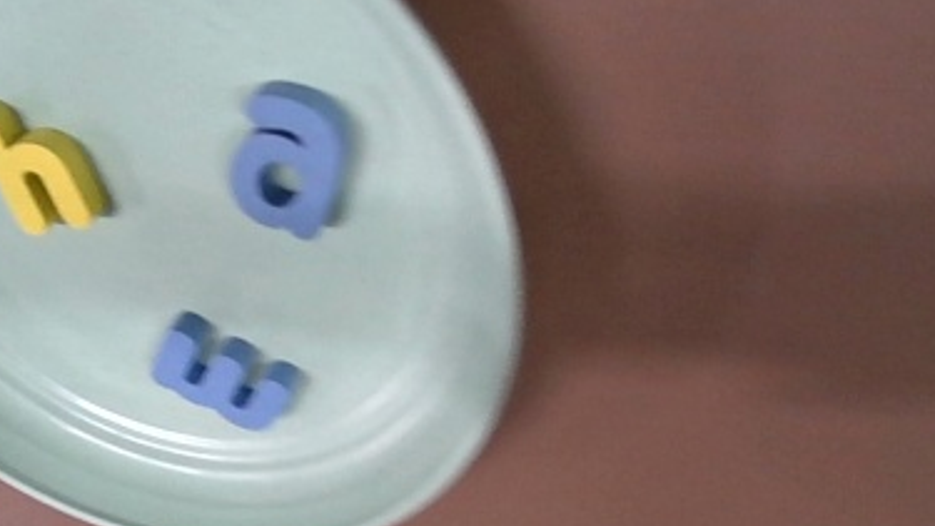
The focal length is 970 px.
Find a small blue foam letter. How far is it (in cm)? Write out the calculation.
Pixel: (287, 175)
Endpoints: (274, 226), (310, 88)
Span in pixels = √((310 − 274)² + (226 − 88)²) = 143 px
Actual span ≈ 3.3 cm
Depth = focal length × actual span ÷ span in pixels = 970 × 3.3 ÷ 143 = 22.4 cm
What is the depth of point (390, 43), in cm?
19.3
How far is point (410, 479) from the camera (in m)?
0.238
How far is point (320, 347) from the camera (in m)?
0.250
